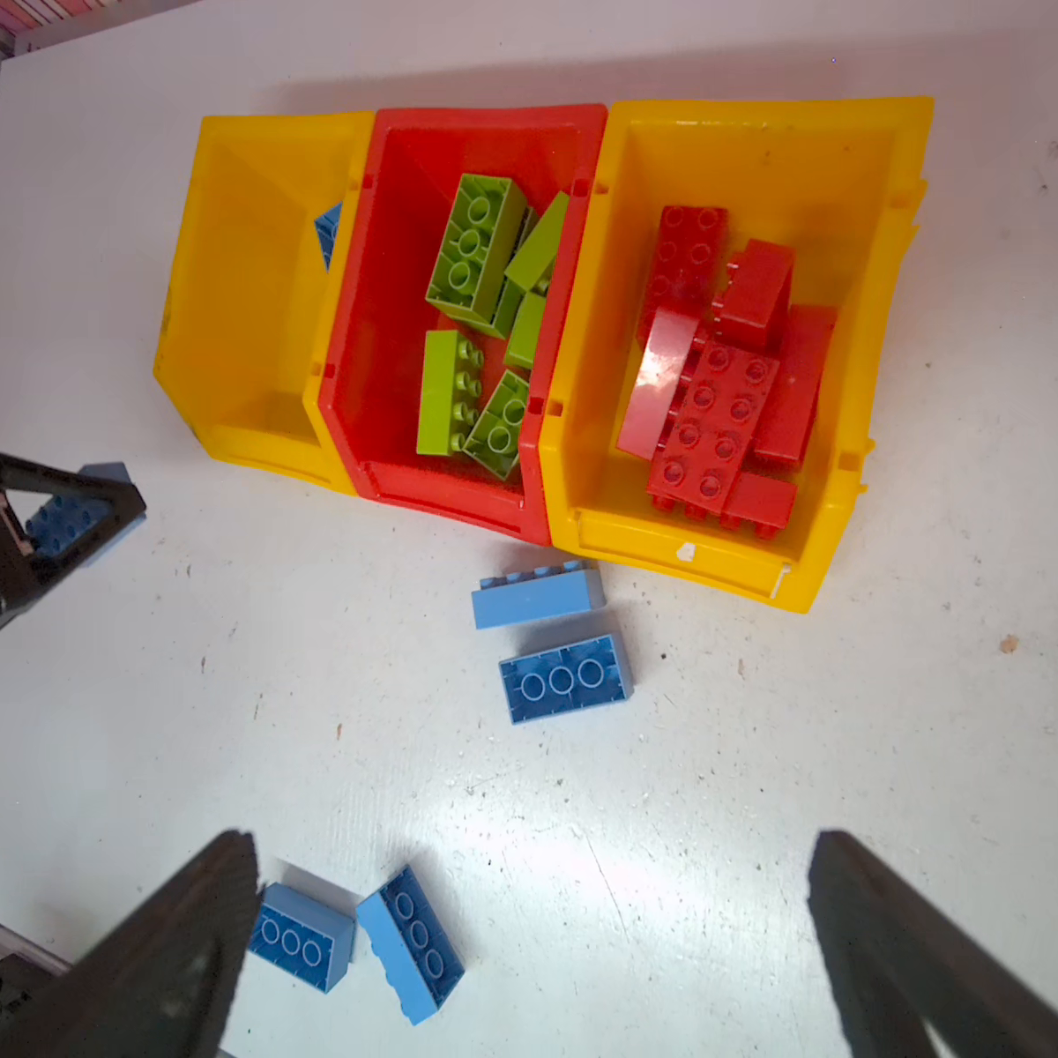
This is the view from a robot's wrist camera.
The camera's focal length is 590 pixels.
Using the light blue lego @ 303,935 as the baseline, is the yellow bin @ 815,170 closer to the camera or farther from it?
Closer

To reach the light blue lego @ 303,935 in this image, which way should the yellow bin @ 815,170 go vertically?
Down

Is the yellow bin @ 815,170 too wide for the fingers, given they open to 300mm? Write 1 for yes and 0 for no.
0

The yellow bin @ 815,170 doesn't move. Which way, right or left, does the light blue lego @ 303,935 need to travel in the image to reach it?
Right

